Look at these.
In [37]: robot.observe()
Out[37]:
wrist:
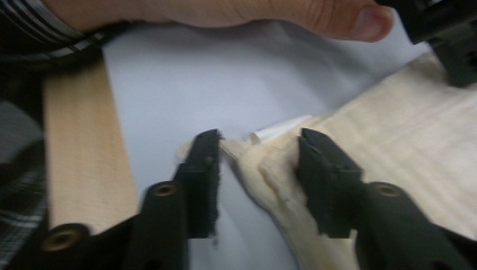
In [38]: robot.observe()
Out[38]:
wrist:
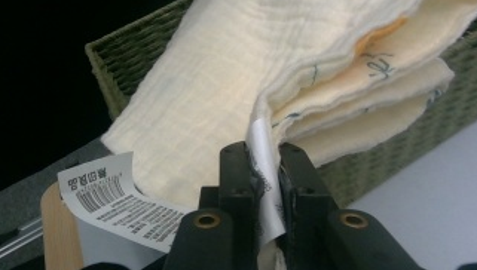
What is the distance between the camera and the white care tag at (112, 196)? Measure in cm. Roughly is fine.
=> I'd say 15 centimetres.
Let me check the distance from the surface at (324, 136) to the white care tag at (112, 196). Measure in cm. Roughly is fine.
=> roughly 10 centimetres
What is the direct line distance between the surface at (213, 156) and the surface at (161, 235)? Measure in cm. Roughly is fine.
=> Best guess: 5 centimetres.
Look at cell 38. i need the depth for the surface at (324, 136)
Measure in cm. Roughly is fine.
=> Around 14 centimetres.
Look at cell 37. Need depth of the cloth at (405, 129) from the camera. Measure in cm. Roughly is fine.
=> Roughly 11 centimetres from the viewpoint.
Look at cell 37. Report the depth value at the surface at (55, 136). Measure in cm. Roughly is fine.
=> Close to 15 centimetres.
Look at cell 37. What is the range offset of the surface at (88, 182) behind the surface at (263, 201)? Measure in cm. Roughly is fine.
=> That's about 3 centimetres.
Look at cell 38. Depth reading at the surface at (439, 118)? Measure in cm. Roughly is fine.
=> It's about 26 centimetres away.
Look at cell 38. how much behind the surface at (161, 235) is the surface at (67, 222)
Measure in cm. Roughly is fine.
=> By about 24 centimetres.
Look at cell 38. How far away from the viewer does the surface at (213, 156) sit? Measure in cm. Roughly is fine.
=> About 15 centimetres.
